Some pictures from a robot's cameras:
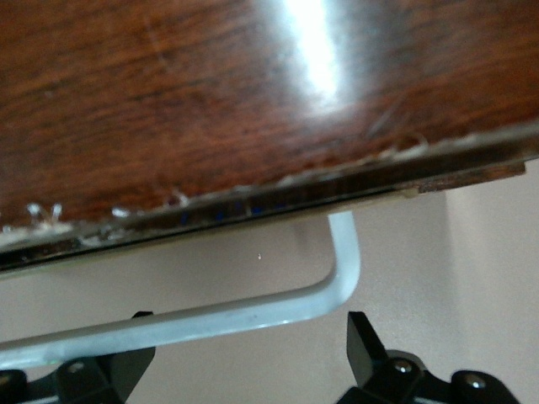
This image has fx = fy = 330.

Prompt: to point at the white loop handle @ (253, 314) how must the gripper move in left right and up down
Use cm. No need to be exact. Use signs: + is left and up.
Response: (0, 3)

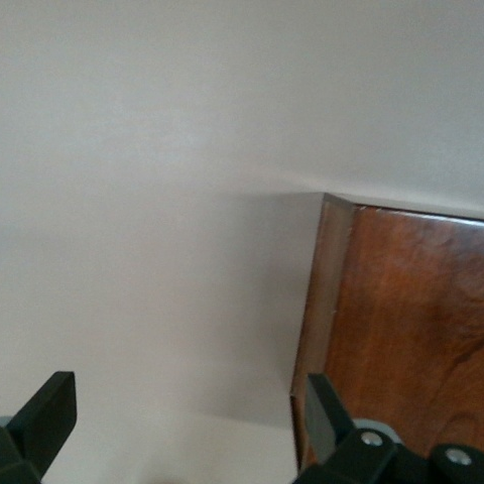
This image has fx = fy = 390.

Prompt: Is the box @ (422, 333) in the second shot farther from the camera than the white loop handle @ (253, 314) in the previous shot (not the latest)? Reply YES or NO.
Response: YES

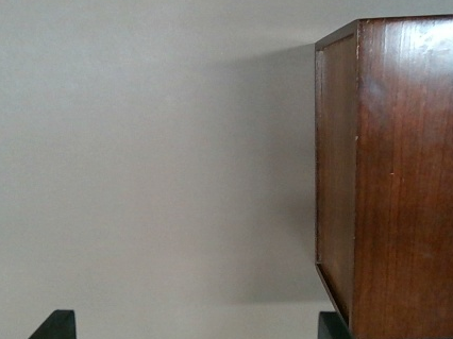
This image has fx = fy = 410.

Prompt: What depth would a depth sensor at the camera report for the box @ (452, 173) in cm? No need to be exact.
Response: 41

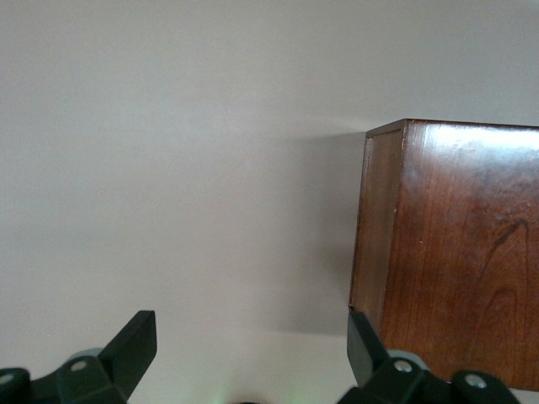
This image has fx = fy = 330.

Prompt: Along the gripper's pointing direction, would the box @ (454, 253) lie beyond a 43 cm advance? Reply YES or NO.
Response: NO

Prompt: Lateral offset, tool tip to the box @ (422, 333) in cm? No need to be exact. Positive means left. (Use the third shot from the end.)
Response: -22

